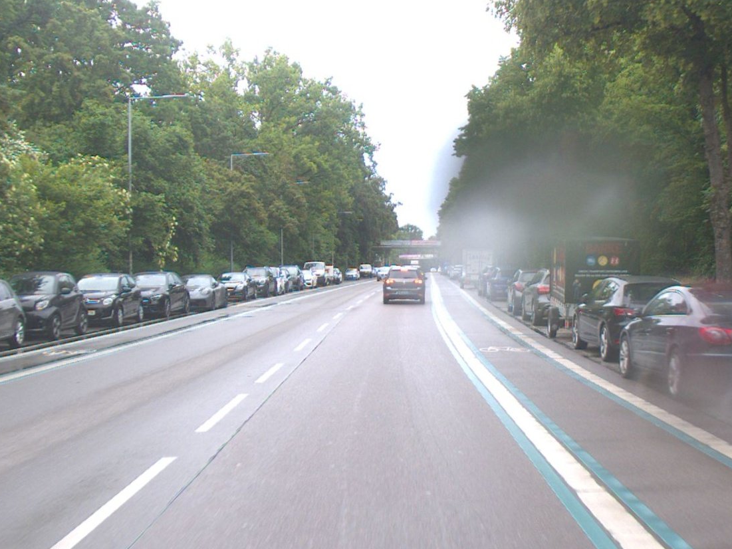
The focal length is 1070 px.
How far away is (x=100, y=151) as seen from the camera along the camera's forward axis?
1875 inches

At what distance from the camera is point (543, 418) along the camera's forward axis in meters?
11.2

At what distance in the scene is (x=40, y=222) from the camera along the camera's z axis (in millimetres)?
35284

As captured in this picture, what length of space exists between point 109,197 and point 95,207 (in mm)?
1760

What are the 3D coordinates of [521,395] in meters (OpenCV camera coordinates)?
(1.91, 1.42, 13.09)

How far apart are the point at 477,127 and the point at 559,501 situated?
5025 cm

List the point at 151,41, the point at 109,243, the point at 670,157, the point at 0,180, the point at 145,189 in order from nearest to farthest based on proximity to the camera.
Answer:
the point at 0,180 < the point at 109,243 < the point at 145,189 < the point at 670,157 < the point at 151,41

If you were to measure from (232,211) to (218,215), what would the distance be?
92cm

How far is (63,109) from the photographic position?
50.3m

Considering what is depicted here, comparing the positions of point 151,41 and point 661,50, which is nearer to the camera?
point 661,50

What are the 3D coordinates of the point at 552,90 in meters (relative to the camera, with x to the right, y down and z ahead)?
(7.97, -7.48, 45.32)

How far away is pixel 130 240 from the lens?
44.2 metres

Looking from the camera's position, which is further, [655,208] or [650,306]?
[655,208]

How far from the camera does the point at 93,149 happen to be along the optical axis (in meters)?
47.2

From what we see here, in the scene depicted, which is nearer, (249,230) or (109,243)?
(109,243)

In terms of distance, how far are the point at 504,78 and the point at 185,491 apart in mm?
49803

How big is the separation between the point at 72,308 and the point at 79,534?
21307 mm

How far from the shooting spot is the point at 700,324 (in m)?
12.8

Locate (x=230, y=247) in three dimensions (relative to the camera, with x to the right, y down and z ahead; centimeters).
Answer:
(-814, -154, 6537)

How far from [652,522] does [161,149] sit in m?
42.4

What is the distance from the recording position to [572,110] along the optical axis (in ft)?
151

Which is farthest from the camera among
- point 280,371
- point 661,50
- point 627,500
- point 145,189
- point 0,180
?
point 145,189

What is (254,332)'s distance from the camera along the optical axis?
26192 millimetres
